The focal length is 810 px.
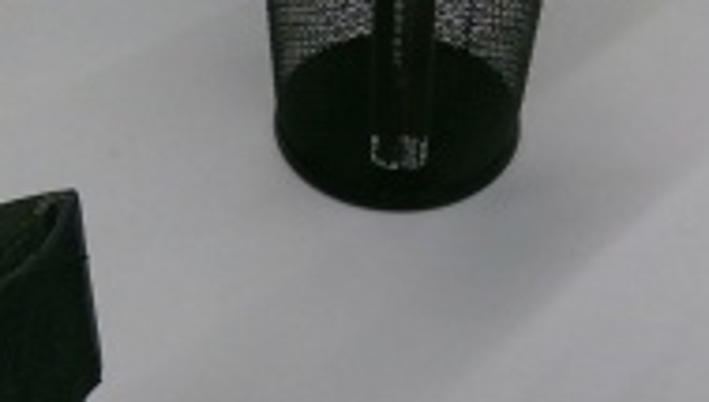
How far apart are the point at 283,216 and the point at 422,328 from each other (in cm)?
5.8

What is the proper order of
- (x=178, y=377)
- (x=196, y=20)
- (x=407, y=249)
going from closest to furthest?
1. (x=178, y=377)
2. (x=407, y=249)
3. (x=196, y=20)

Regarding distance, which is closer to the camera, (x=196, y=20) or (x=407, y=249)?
(x=407, y=249)

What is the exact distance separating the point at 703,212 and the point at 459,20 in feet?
0.36

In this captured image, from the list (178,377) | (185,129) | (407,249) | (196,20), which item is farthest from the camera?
(196,20)

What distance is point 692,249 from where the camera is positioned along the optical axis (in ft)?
0.79

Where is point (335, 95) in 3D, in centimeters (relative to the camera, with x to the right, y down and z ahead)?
(-0.5, -2.9, 22.9)

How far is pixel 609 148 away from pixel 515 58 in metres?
0.06

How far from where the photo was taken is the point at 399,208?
0.25 m

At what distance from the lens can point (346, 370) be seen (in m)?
0.21

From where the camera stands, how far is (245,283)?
0.23 m

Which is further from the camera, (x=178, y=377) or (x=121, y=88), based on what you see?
(x=121, y=88)

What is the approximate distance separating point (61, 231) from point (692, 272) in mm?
199

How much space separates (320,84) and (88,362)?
147mm

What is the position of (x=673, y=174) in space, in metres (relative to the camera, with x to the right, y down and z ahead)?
(0.107, -0.009, 0.263)

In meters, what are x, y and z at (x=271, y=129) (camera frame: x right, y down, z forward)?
(-0.027, -0.024, 0.279)

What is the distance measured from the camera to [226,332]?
22.3 centimetres

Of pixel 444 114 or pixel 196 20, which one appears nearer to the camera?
pixel 444 114

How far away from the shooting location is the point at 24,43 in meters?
0.31

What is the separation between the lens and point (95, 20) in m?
0.32

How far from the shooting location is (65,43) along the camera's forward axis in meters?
0.31

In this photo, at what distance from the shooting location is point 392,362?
216 mm

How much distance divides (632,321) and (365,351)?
7.6cm
